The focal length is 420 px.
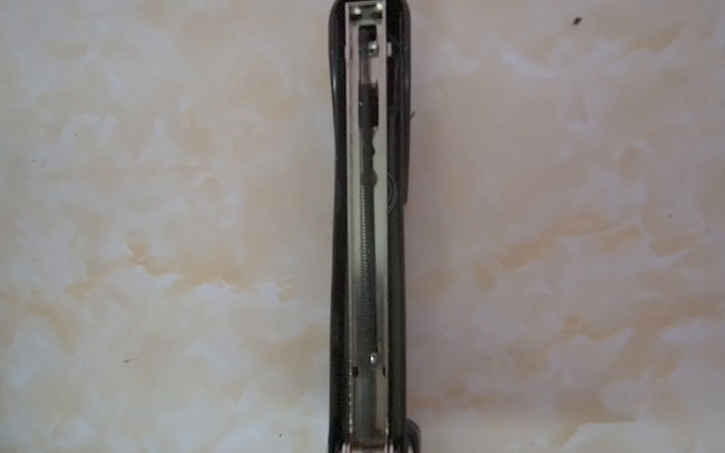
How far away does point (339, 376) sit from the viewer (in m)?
0.126

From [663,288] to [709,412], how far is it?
41 millimetres

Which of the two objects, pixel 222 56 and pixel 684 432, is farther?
pixel 222 56

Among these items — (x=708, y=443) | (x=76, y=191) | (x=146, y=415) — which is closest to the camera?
(x=708, y=443)

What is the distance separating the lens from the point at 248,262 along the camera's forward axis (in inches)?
6.40

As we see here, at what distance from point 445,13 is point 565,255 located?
0.098m

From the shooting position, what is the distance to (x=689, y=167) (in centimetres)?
15.0

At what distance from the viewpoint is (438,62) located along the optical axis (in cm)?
17.0

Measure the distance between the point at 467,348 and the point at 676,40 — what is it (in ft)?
0.422

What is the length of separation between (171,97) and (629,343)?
19.6cm

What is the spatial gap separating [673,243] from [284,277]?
0.455ft

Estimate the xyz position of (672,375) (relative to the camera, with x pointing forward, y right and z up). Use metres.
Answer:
(0.135, 0.104, -0.047)

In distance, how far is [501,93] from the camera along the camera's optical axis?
16.4cm

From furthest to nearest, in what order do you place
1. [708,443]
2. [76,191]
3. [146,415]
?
1. [76,191]
2. [146,415]
3. [708,443]

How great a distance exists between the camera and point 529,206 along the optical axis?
15.4 centimetres

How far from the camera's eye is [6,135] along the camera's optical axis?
0.189 metres

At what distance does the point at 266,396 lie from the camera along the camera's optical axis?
15.0cm

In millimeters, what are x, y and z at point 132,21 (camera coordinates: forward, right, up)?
(192, -99, 81)

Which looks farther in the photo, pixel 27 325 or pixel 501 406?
pixel 27 325

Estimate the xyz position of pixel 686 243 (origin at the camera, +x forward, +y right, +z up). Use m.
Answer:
(0.144, 0.112, -0.006)

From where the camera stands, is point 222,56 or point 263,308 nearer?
point 263,308

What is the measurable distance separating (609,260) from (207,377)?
152 mm

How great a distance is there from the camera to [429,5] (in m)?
0.176
